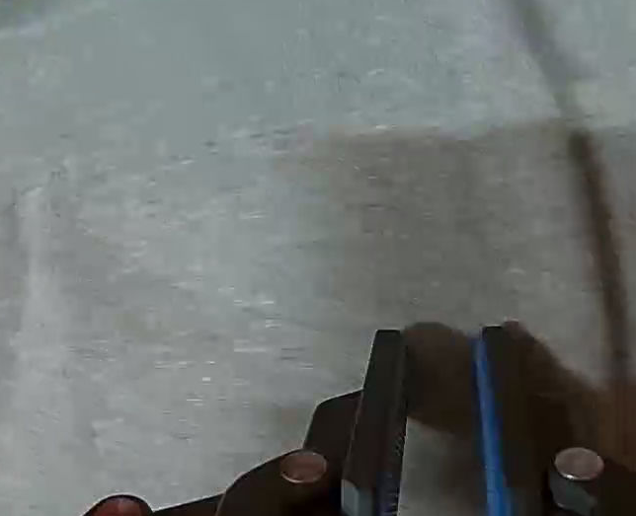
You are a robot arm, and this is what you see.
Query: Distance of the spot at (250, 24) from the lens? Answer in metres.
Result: roughly 0.169 metres
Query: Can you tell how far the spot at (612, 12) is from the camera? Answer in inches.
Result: roughly 5.0 inches
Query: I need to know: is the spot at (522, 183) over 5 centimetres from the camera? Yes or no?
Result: yes
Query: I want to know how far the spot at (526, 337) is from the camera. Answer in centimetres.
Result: roughly 12.6 centimetres
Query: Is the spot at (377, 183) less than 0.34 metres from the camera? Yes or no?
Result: yes
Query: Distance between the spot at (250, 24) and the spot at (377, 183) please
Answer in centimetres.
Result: roughly 6.6 centimetres
